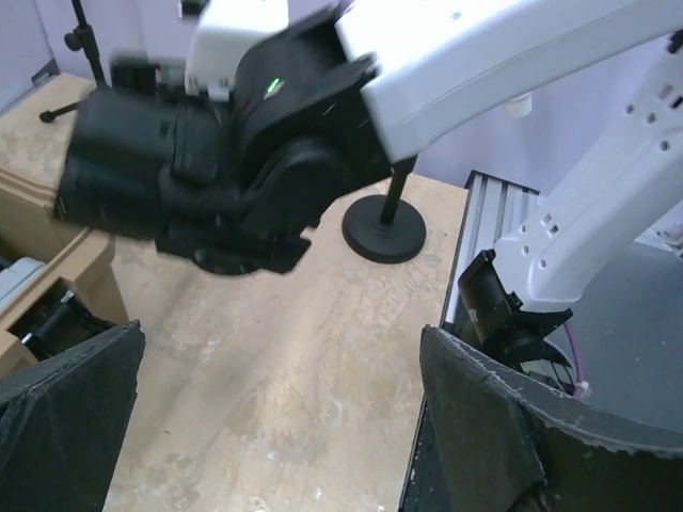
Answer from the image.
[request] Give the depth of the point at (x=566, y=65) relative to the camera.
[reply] Roughly 197mm
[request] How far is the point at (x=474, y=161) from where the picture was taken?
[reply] Roughly 683mm
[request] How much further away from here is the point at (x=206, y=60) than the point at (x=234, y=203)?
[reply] Roughly 52mm
